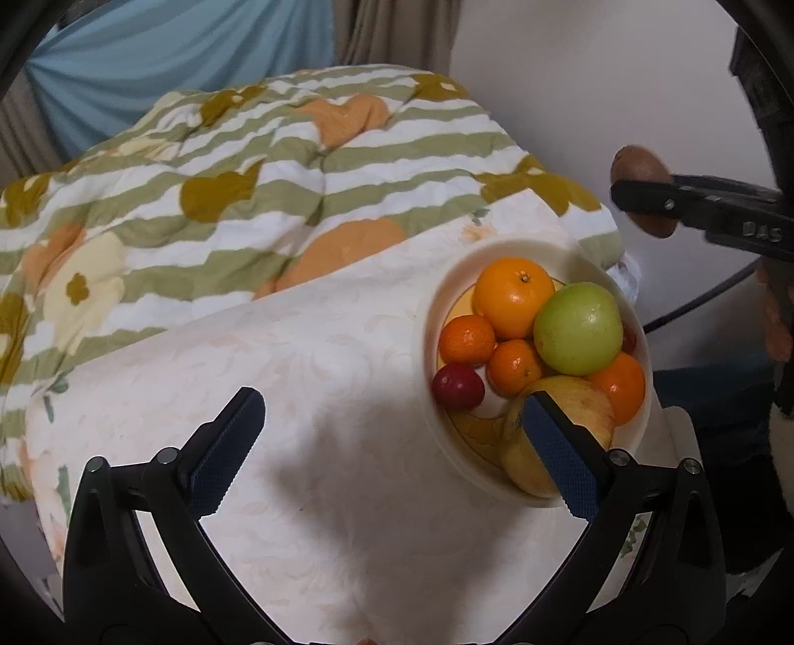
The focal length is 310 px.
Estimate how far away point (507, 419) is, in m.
0.157
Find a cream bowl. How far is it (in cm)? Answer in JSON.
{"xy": [502, 479], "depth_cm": 15.1}
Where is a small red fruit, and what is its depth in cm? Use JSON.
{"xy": [458, 387], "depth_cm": 16.6}
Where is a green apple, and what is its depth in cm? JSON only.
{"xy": [578, 330], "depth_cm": 13.8}
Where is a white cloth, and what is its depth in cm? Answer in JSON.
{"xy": [298, 422], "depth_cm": 18.1}
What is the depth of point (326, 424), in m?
0.182
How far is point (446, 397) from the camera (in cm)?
16.6
